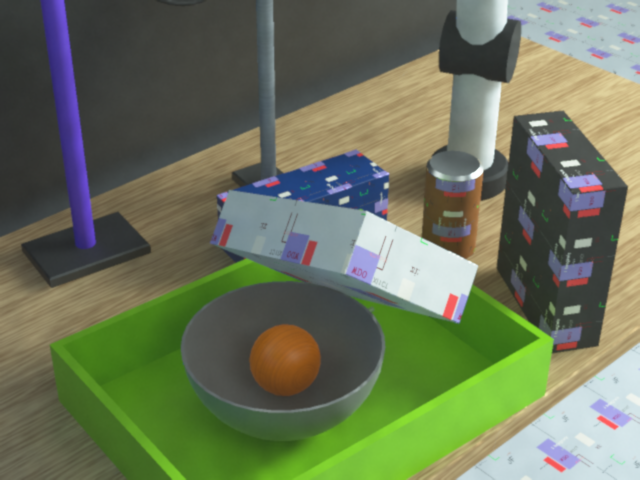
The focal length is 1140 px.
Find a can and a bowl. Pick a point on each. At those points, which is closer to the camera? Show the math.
Can: pixel (452, 202), depth ≈ 131.8 cm
Bowl: pixel (234, 339), depth ≈ 119.3 cm
Depths: 119.3 < 131.8
Closer: bowl
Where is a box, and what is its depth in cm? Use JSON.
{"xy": [559, 228], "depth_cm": 116.1}
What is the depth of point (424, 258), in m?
1.04
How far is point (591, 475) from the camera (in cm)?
228.5
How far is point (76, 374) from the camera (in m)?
1.09
